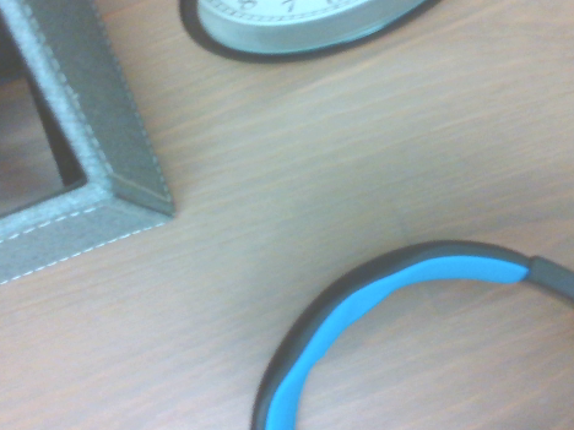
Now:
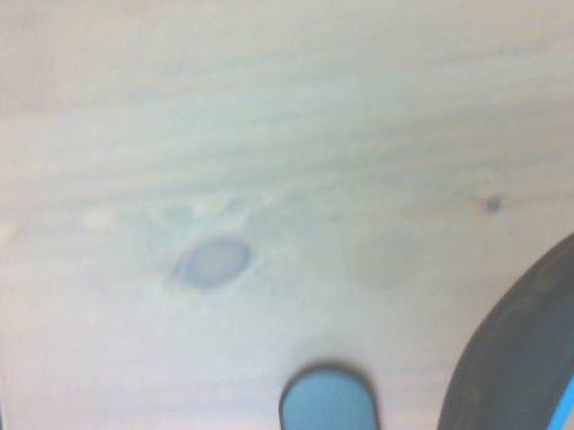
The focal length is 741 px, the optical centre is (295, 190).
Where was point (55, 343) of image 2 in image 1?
out of view
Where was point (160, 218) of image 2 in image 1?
out of view
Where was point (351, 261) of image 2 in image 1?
out of view
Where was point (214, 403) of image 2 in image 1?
out of view
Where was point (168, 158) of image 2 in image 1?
out of view
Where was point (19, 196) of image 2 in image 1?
out of view
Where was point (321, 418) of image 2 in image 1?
out of view
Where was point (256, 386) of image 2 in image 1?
out of view
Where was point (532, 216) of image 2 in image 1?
out of view
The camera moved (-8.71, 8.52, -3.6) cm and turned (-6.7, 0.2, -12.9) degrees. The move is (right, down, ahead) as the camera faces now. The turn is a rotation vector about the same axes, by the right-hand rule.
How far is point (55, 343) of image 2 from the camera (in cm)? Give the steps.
In image 1: out of view, so can't triangulate
Depth by eye ≈ 29.7 cm
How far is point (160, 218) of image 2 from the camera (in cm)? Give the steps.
In image 1: out of view, so can't triangulate
Depth by eye ≈ 29.6 cm
